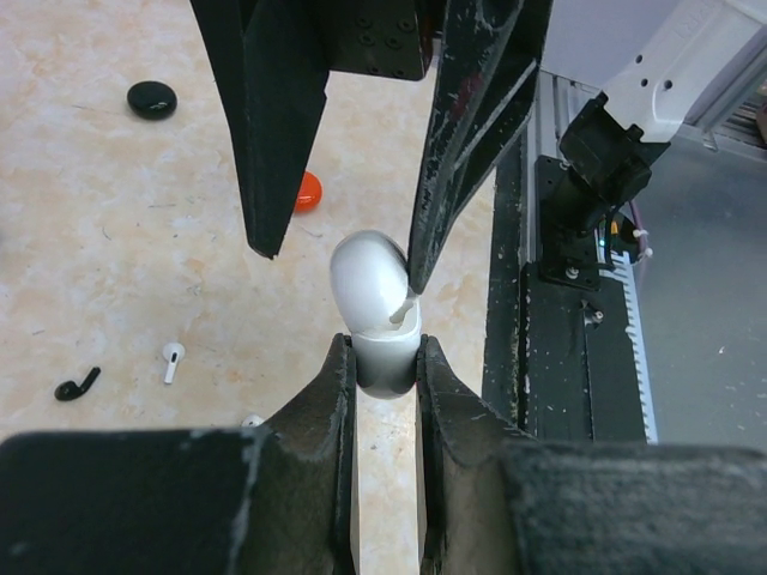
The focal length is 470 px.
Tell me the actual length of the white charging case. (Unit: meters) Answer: approximately 0.048 m
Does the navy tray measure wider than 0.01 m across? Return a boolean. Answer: I can't see the navy tray here.
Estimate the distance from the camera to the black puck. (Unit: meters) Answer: approximately 0.496 m
